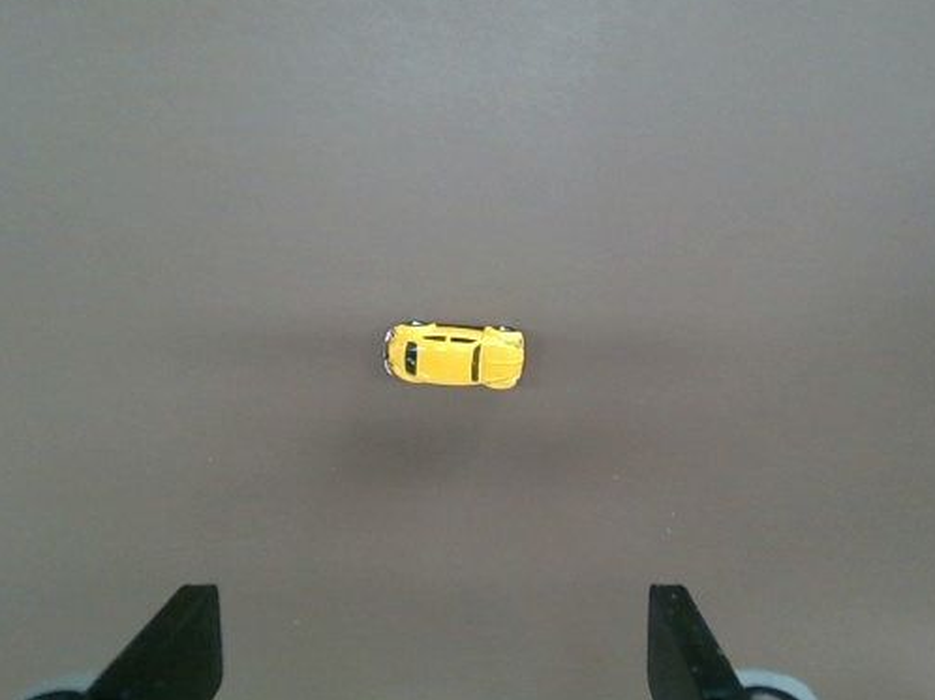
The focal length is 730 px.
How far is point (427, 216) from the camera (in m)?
0.566
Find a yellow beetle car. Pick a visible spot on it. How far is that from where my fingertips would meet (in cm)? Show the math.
Where the fingertips would meet: at (437, 600), depth ≈ 16.4 cm
Yellow beetle car: at (425, 353), depth ≈ 55.5 cm
Ahead = object depth - fingertip depth = 55.5 - 16.4 = 39.1 cm
Right of the fingertips ≈ -3.3 cm
Down from the fingertips ≈ -4.1 cm
Total distance = sqrt(ahead^2 + right^2 + down^2) = sqrt(39.1^2 + (-3.3)^2 + (-4.1)^2) = 39.5 cm
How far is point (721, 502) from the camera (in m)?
0.621
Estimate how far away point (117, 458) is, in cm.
60.7
